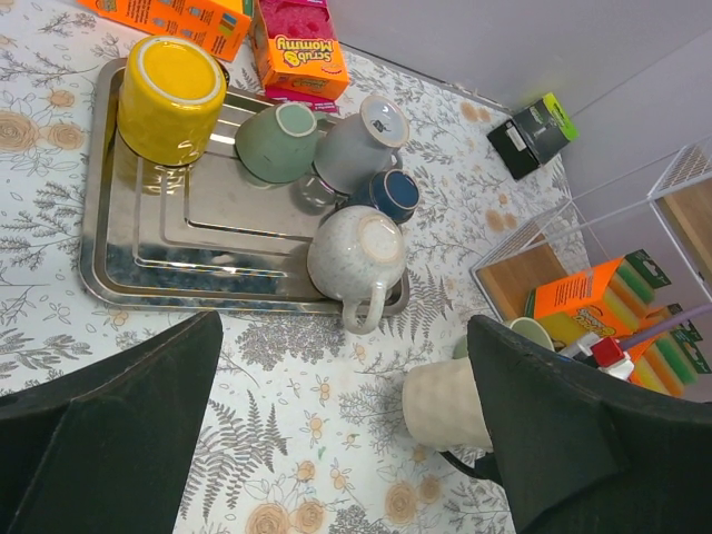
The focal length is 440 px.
**Is it the case that the spot at pixel 251,30 lies farther from the camera than the spot at pixel 357,424?**
yes

**please estimate depth for the spot at pixel 512,17
(Unit: m)**
~0.645 meters

**From where this photo was taken, how far away is the spot at pixel 576,518? (Unit: m)**
~0.080 meters

**Looking at this photo, what's the depth of the spot at pixel 610,417? (Unit: m)**
~0.069 meters

**I need to know: is the spot at pixel 631,136 over 0.44 meters from the camera?**
yes

**I'm wondering how far the spot at pixel 610,417 is from the spot at pixel 251,30. (Unit: m)**
~0.584 meters

**How far away does the spot at pixel 592,127 sit from the point where this was shot? (Unit: m)**
~0.842 meters

**How far apart are the spot at pixel 576,518 and the spot at pixel 357,424 in real space, point to point? (Unit: m)**
~0.395 meters

